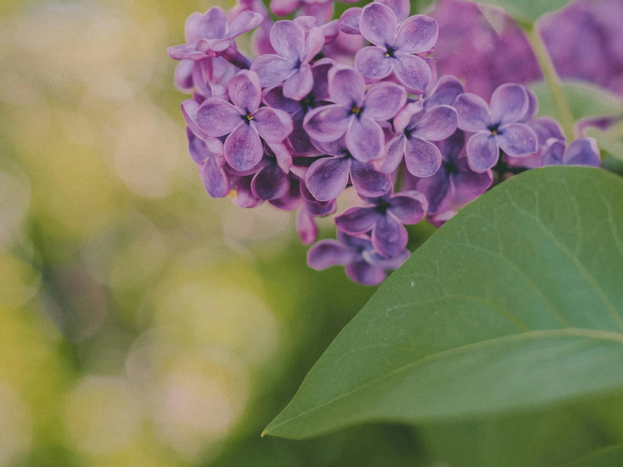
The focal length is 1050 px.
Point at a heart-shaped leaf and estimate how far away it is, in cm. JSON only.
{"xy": [505, 310], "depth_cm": 17.2}
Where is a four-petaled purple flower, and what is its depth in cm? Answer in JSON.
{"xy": [393, 39], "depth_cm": 19.0}
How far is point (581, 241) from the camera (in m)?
0.183
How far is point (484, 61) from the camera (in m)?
0.282
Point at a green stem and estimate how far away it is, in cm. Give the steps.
Position in the image: (552, 81)
Opposite edges: (532, 26), (574, 139)
Size in the image = sqrt((574 - 532)**2 + (139 - 26)**2) = 121 px
Real size ~ 2.6 cm
Depth = focal length * real size / size in the image = 1050 * 2.6 / 121 = 22.6 cm
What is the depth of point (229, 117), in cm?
18.5
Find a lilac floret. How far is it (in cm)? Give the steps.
Position in the image: (355, 113)
Opposite edges: (312, 140), (399, 86)
Size in the image = sqrt((399 - 312)**2 + (140 - 86)**2) = 102 px
Real size ~ 1.8 cm
Depth = focal length * real size / size in the image = 1050 * 1.8 / 102 = 18.5 cm
